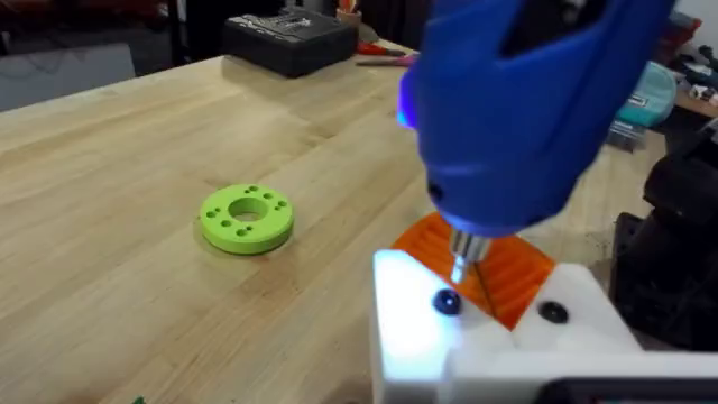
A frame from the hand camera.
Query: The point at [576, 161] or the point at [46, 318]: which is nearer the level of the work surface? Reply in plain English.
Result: It's the point at [46, 318].
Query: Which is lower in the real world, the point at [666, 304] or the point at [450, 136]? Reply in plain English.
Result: It's the point at [666, 304].
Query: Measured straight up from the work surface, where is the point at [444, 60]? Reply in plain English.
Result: Its height is 257 mm.
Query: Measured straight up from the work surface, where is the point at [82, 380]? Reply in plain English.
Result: Its height is 0 mm.
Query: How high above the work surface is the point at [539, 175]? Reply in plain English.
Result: It's 241 mm up.
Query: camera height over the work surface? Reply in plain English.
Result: The camera is at 280 mm.
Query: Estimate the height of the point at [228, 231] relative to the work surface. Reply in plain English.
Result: It's 20 mm up.
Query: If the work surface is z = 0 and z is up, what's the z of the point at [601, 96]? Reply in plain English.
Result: Its height is 258 mm.
